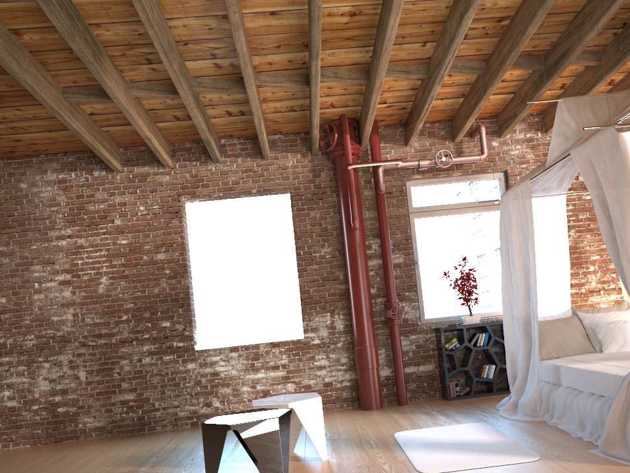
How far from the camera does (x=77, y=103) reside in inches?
233

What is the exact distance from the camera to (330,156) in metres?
6.91

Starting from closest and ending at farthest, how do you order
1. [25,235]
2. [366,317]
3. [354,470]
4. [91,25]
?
[354,470], [91,25], [366,317], [25,235]

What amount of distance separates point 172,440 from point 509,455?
3.61 meters

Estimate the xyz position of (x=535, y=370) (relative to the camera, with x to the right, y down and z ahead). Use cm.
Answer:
(196, 119, 495)

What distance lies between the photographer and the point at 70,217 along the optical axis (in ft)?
23.1

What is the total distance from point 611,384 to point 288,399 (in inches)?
93.6

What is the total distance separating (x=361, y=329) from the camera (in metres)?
6.55

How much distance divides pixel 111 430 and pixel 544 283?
5.08 meters

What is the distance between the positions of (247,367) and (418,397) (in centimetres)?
208

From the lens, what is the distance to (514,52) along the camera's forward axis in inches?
201

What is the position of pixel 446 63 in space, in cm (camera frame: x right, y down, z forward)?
(116, -152, 520)

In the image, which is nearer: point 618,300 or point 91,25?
point 91,25

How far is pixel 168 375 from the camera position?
6.76m

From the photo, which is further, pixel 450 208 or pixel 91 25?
pixel 450 208

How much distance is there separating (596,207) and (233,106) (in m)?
3.85

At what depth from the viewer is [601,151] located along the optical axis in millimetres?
3791

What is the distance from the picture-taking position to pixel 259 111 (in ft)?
19.2

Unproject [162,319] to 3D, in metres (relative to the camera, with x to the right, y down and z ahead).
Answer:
(-1.79, 0.98, 6.86)

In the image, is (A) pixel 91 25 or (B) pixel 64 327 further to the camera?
(B) pixel 64 327

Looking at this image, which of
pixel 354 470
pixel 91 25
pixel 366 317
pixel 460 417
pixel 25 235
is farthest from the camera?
pixel 25 235

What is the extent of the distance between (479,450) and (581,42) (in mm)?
3552

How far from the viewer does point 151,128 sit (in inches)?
249
